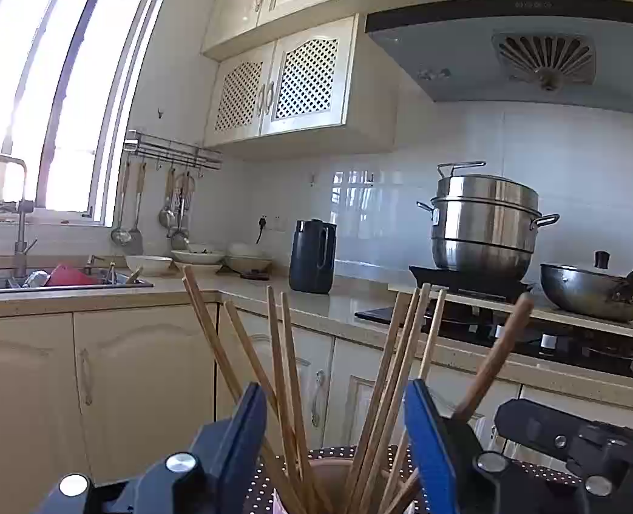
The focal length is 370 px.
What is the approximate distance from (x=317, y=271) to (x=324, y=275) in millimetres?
31

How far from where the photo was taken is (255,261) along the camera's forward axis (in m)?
1.522

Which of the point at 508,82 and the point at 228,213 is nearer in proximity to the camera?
the point at 508,82

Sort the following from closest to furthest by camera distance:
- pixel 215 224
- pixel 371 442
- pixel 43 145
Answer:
1. pixel 371 442
2. pixel 43 145
3. pixel 215 224

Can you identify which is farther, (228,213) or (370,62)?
(228,213)

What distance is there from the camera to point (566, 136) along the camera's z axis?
0.962m

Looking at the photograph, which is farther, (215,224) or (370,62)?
(215,224)

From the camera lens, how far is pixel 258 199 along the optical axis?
1.760 metres

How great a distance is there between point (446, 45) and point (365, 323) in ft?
2.491

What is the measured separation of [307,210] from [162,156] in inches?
25.89

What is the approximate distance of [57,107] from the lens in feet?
3.591

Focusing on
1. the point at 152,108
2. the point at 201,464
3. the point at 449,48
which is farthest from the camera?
the point at 152,108

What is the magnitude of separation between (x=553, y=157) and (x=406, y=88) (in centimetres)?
61.0

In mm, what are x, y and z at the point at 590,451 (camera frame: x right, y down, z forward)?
(93, 63, 88)

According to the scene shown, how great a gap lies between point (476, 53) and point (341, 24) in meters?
0.506

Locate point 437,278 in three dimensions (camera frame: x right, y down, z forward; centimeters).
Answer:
(27.6, 4.7, 82.6)

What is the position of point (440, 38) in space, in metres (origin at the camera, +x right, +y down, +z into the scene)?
(0.312, -0.580, 0.820)

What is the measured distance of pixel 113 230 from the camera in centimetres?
127.5

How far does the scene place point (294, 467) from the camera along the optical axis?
189 millimetres

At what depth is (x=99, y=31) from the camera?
1160 mm

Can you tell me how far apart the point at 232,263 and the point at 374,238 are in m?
0.576

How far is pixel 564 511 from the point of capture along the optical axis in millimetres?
54

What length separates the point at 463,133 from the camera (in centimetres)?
118.9
